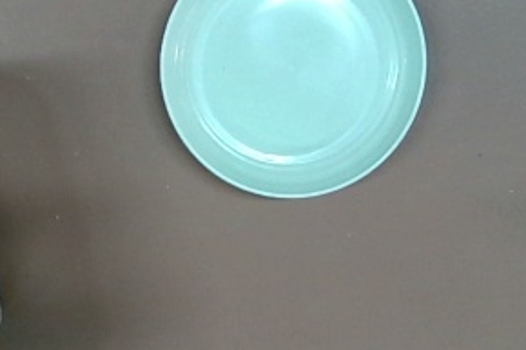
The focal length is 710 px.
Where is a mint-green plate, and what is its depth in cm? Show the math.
Position in the image: (294, 44)
Opposite edges: (160, 64), (425, 64)
Apparent span = 425 - 160 = 265 px
Physical span: about 19.9 cm
Distance = focal length * physical span / apparent span = 710 * 19.9 / 265 = 53.3 cm
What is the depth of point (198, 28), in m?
0.53
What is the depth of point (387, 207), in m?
0.57
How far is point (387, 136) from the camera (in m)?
0.54
